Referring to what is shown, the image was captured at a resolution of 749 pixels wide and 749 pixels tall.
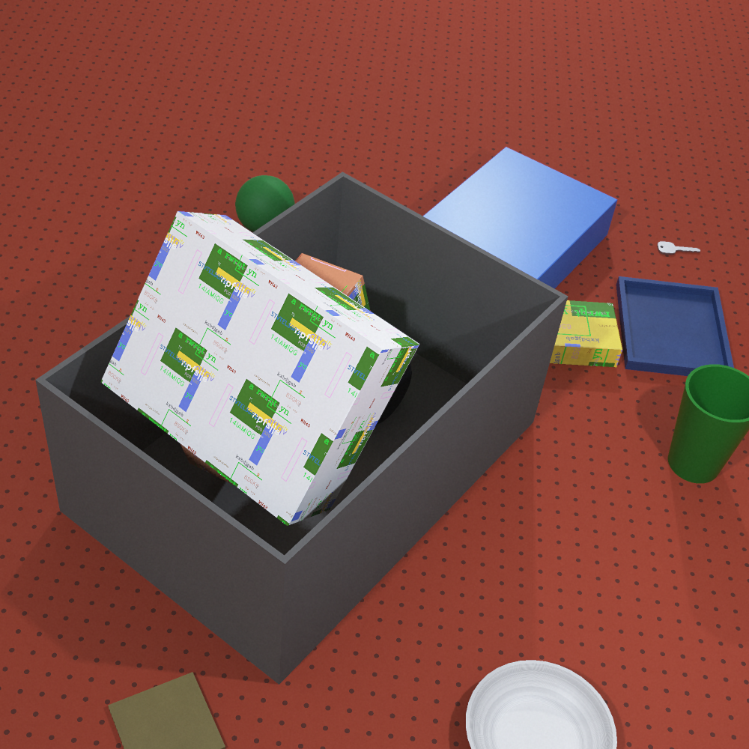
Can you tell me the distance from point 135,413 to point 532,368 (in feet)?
1.183

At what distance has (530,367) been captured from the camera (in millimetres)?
1045

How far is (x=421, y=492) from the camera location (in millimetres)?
973

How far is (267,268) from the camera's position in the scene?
33.49 inches

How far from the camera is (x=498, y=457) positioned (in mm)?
1111

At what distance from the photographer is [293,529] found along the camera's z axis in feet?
3.383

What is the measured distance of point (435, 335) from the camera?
3.817 feet

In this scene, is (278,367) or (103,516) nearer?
(278,367)

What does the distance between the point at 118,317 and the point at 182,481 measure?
0.401 m

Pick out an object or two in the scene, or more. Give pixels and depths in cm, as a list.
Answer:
- ball (262, 201): 126.5 cm
- box (588, 335): 120.2 cm

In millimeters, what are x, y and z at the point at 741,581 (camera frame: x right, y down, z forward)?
(329, 186, 1037)

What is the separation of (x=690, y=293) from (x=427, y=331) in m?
0.332

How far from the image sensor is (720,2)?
1791 millimetres

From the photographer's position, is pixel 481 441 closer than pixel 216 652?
No

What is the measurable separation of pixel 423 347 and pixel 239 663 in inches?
15.55

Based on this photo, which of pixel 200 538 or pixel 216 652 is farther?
pixel 216 652

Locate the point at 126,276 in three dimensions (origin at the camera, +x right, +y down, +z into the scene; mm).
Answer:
(-267, -106, 1247)

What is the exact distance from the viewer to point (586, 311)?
1.229m
